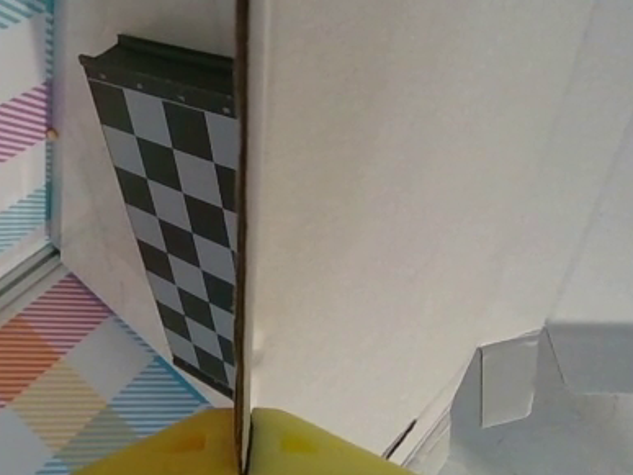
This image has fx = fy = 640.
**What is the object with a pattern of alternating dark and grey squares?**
A checkered game board

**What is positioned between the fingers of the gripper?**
The edge of a white cardboard panel

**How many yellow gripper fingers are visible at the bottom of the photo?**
There are two yellow gripper fingers visible.

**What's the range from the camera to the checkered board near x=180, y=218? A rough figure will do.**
20 inches

